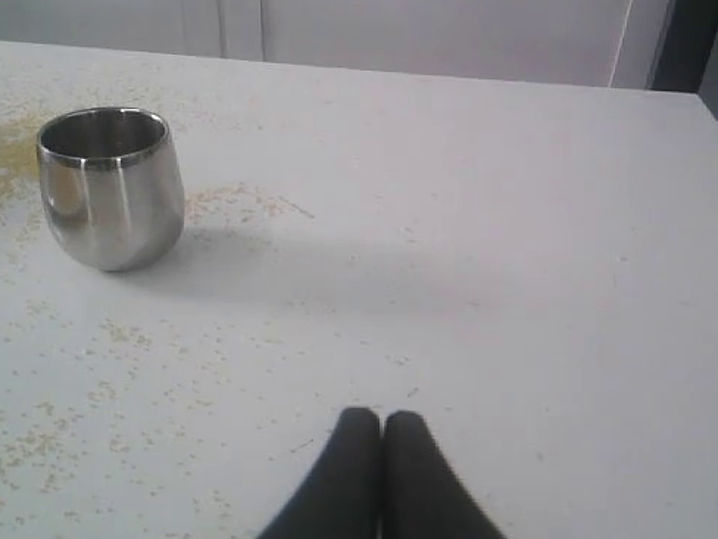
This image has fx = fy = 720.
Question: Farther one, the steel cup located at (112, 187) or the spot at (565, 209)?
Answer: The spot at (565, 209)

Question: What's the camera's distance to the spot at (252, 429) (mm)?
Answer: About 343 millimetres

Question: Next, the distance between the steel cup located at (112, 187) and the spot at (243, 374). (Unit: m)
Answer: About 0.125 metres

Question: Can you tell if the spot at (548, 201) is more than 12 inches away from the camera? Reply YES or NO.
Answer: YES

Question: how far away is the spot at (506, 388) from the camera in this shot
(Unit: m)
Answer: About 0.365 metres

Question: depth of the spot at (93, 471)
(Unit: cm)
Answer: About 32.4 centimetres

